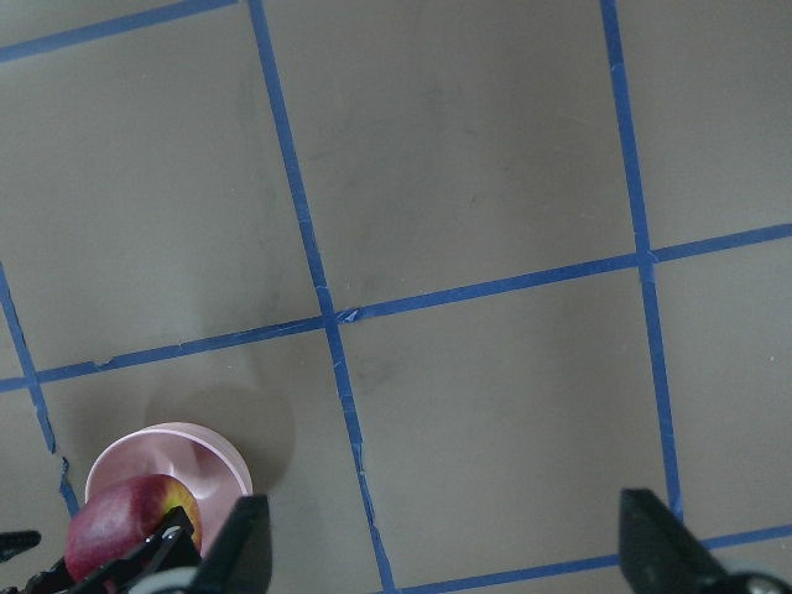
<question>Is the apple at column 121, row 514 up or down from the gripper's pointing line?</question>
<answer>down</answer>
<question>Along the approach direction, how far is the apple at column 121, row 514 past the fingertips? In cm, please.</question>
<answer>18.5cm</answer>
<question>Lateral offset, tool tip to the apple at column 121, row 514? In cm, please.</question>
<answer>left by 18.6cm</answer>
